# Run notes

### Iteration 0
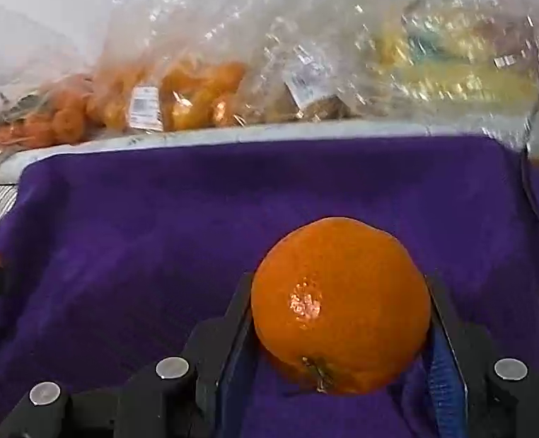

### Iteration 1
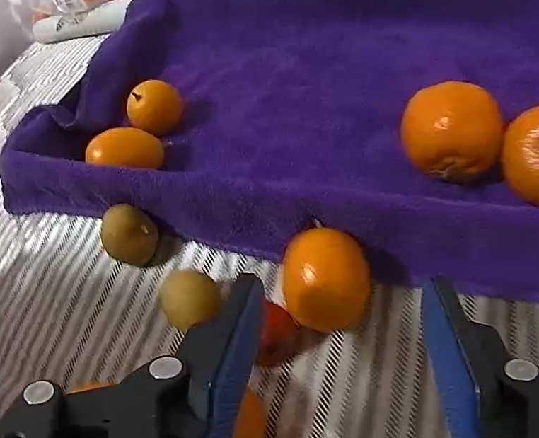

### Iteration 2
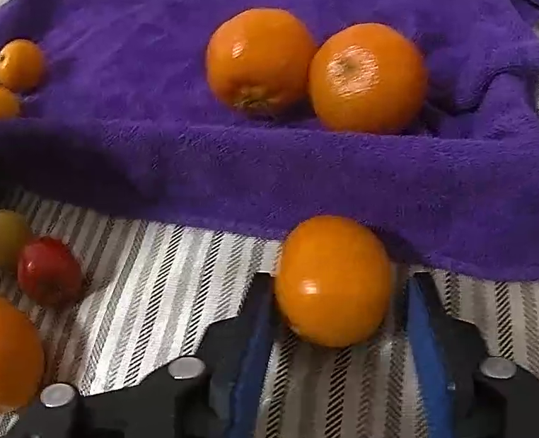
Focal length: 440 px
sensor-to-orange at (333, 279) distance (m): 0.106
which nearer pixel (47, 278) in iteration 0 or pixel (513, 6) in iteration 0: pixel (513, 6) in iteration 0
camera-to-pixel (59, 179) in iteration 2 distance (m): 0.166
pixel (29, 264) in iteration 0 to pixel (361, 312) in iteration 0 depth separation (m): 0.198
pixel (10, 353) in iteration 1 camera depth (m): 0.186
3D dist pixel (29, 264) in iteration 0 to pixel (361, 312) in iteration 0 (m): 0.281
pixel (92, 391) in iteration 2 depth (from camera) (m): 0.126
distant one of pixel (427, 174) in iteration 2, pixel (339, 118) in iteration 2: pixel (339, 118) in iteration 2
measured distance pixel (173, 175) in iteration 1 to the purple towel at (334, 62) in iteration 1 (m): 0.140
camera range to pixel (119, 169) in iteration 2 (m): 0.148
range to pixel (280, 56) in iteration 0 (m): 0.305
